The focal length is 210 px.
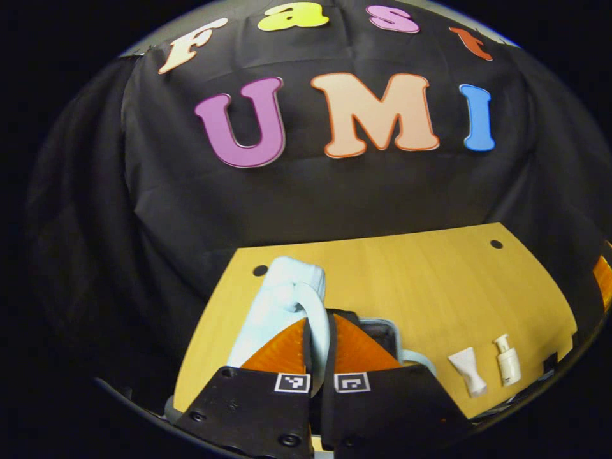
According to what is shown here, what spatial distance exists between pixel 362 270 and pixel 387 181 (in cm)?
30.7

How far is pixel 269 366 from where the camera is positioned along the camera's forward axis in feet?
0.229

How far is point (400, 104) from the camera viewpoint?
387 millimetres

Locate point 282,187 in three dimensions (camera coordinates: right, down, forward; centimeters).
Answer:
(-7.2, -14.5, 61.0)

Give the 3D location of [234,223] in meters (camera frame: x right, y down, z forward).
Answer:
(-0.267, -0.026, 0.726)

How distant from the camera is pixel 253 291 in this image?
1.718 feet

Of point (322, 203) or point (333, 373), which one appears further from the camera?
point (322, 203)

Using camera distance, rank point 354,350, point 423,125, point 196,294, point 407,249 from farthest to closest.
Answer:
point 196,294 > point 407,249 > point 423,125 > point 354,350

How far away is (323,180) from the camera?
0.579m

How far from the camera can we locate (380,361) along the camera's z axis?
0.232 feet

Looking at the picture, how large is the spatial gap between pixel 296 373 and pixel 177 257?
0.974 meters

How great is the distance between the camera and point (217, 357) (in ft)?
1.133

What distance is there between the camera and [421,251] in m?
0.541

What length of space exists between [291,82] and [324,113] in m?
0.132

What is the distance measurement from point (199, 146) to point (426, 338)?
32.03 inches

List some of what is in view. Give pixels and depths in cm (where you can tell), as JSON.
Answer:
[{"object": "white pump bottle", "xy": [508, 362]}, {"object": "white tube", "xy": [468, 371]}, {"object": "pale blue suitcase", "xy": [276, 303]}, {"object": "wooden table", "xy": [426, 280], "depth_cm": 44.1}]

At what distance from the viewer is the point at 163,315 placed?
2.247ft

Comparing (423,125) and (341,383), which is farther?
(423,125)
